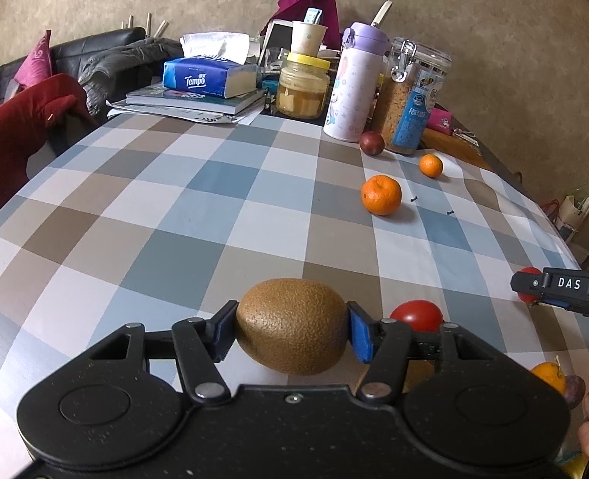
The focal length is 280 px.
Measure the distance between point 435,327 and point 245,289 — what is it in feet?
0.428

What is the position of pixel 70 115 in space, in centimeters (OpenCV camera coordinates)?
(-38.7, -21.5, 33.8)

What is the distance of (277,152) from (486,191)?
1.149 ft

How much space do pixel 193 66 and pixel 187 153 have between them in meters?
0.233

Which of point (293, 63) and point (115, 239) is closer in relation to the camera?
point (115, 239)

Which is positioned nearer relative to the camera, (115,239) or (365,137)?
(115,239)

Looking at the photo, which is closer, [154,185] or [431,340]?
[431,340]

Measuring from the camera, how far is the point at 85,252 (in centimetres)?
18.3

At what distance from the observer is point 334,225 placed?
0.261 metres

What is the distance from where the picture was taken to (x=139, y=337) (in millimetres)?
81

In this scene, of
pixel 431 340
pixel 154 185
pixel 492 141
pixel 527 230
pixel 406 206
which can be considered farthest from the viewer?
pixel 492 141

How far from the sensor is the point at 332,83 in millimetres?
471

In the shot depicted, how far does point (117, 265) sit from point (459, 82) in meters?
1.703

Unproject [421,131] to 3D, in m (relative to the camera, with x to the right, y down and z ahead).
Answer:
(0.206, -0.176, 0.404)

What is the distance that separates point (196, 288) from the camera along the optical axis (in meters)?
0.185

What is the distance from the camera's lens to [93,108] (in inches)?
19.27

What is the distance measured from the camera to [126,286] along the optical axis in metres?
0.172

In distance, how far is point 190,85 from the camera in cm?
43.6

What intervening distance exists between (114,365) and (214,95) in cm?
47.8

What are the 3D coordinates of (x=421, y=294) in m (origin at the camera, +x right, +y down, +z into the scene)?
(0.106, 0.046, 0.216)

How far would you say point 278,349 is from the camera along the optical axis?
0.384 feet

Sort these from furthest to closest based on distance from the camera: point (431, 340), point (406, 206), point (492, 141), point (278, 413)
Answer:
point (492, 141) > point (406, 206) > point (431, 340) > point (278, 413)

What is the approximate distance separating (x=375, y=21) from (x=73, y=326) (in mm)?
814
